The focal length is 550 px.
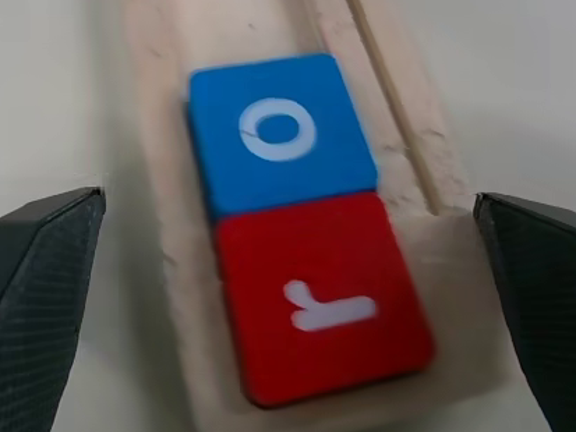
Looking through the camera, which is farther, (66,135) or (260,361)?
(66,135)

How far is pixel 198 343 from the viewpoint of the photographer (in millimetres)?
92

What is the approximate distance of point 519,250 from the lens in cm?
8.9

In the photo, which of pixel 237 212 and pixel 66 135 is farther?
pixel 66 135

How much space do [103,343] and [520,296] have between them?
0.240 ft

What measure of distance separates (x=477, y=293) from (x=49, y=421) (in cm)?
7.2

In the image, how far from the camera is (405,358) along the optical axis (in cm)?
9.1

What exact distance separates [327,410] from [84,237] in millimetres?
48

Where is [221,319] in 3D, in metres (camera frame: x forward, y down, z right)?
(0.095, 0.018, -0.012)

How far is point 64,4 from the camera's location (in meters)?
0.13

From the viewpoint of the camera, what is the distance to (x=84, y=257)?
0.284ft

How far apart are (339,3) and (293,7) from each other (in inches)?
0.45

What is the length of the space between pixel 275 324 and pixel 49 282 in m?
0.04

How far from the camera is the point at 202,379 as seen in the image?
0.297ft

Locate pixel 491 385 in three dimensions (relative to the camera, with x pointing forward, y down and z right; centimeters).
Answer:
(9.6, 2.8, 3.4)

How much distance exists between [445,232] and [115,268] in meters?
0.07

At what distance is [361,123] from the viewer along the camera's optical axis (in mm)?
115

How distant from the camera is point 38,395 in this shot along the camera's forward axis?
0.07 metres

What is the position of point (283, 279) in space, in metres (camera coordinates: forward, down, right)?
(0.093, 0.011, -0.001)

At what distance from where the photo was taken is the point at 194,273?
9.7cm

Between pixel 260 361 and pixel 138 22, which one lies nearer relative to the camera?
pixel 260 361
